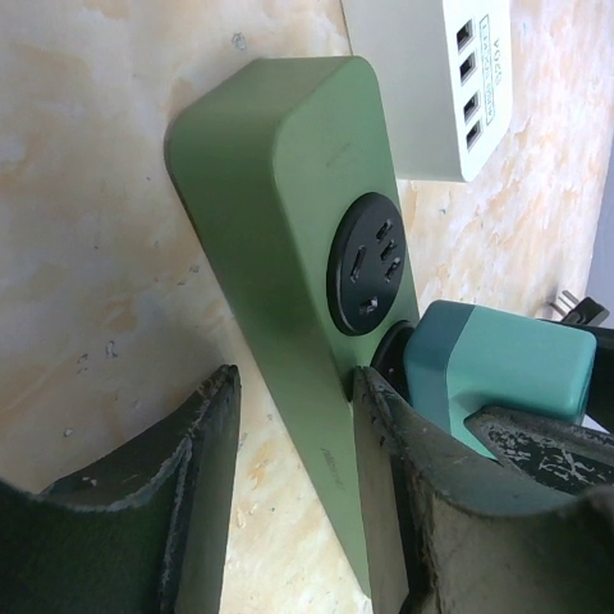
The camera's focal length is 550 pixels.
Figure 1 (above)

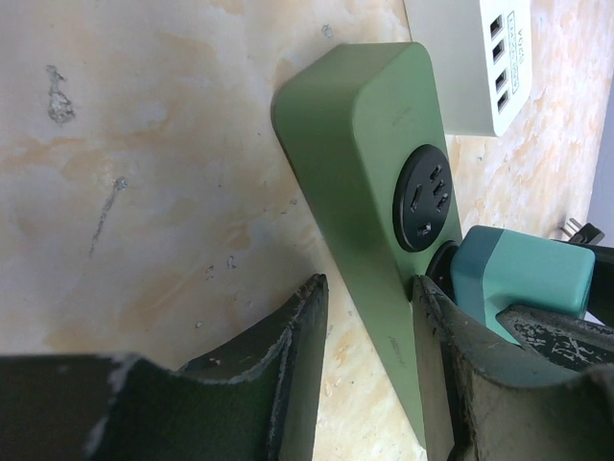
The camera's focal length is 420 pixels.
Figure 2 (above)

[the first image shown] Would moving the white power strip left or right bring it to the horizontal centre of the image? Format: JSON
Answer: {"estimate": "left"}
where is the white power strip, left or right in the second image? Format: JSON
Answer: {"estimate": "right"}
